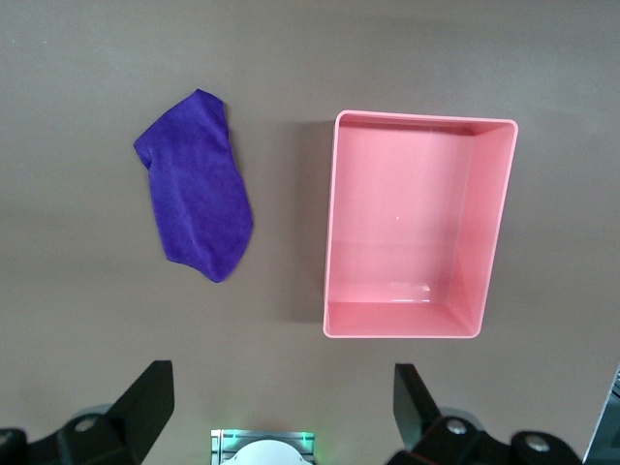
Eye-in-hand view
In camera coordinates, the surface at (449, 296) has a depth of 65.0 cm.
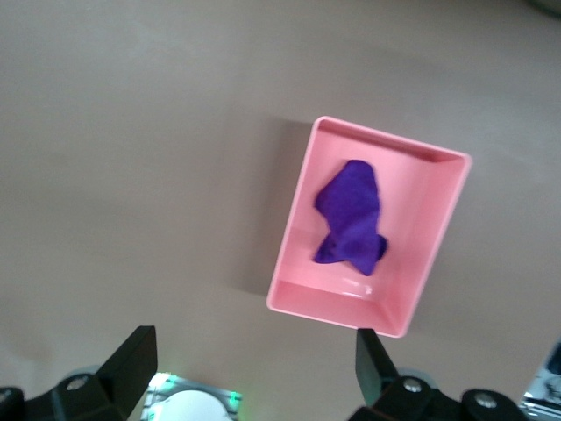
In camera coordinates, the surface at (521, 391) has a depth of 71.5 cm.
